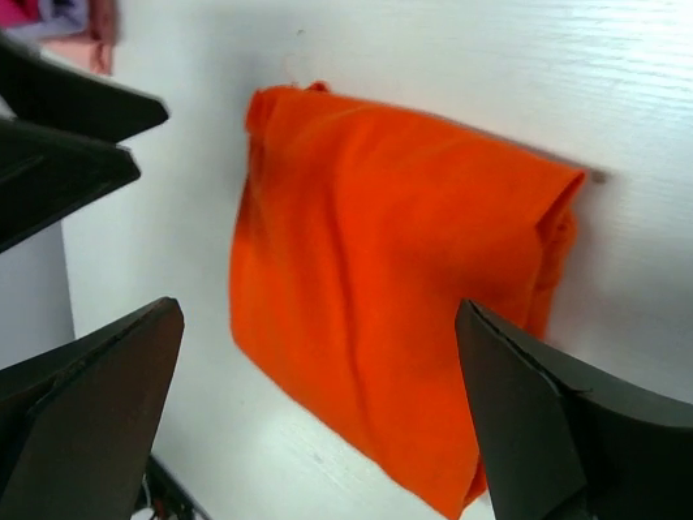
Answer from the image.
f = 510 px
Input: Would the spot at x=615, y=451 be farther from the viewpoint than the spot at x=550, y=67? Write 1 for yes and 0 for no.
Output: 0
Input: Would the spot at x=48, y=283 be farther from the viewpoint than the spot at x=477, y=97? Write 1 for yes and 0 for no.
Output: 1
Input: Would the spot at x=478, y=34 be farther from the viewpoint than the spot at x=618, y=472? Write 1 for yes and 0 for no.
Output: 1
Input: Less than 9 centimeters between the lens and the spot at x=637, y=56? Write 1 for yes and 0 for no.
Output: 0
